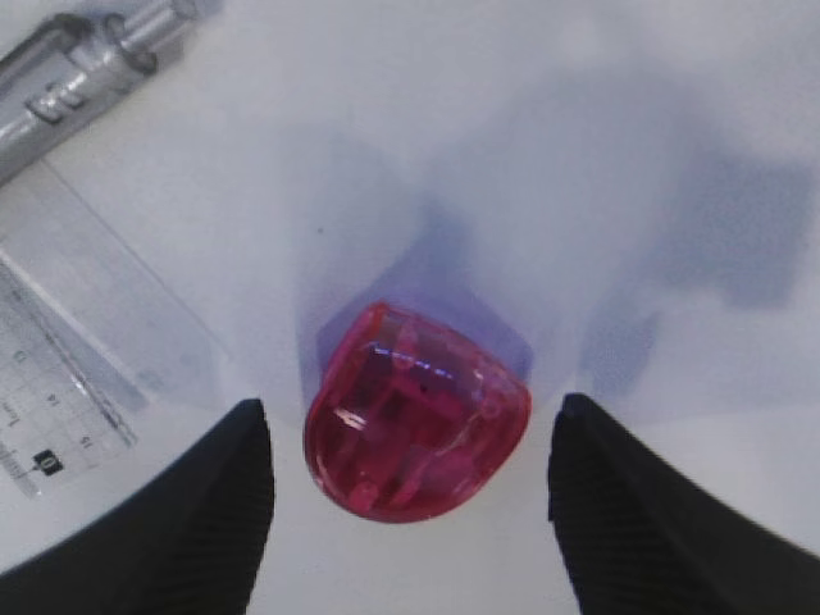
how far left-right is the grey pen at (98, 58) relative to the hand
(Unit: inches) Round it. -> 2 in to the left
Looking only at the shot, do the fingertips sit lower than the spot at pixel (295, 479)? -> no
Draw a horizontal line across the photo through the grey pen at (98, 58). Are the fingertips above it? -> no
